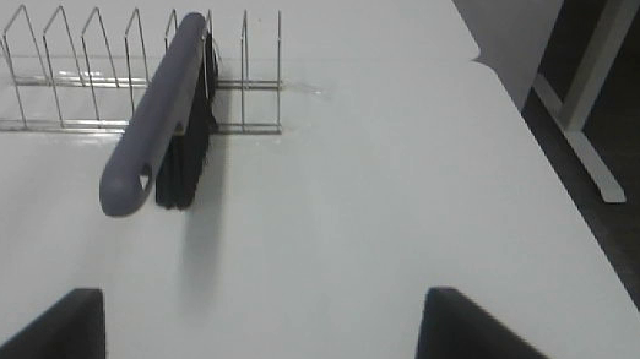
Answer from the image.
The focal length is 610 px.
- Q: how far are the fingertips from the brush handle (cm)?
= 26.6
